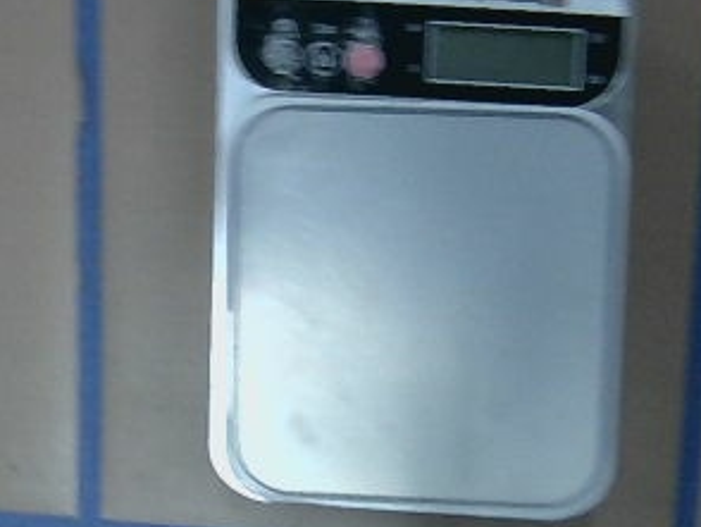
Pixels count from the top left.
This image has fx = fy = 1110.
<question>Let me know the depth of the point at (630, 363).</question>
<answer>~461 millimetres</answer>
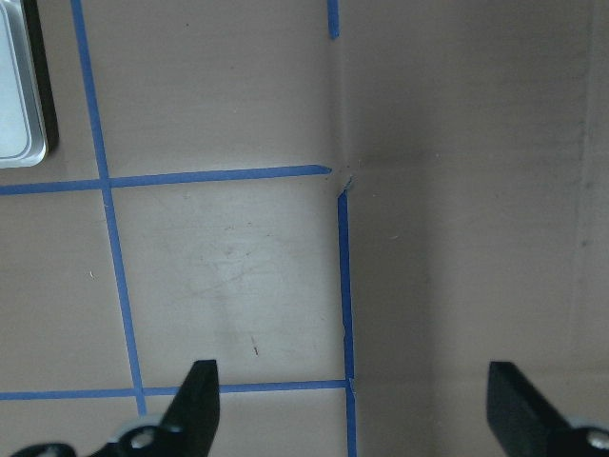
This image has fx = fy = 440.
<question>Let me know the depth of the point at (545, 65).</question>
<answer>~418 millimetres</answer>
